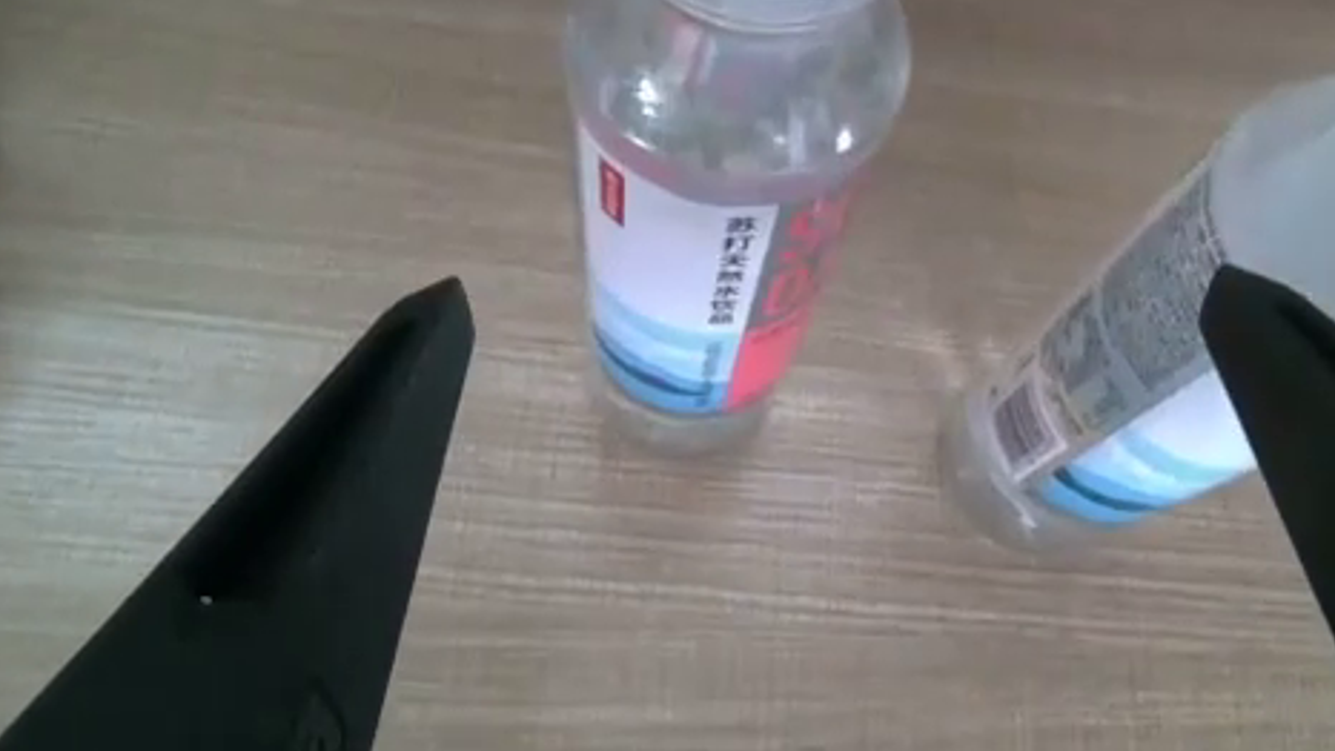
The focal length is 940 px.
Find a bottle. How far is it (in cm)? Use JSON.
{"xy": [734, 30], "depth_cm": 13.1}
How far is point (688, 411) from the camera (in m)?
0.248
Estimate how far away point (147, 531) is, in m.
0.260
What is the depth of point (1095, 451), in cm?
22.5
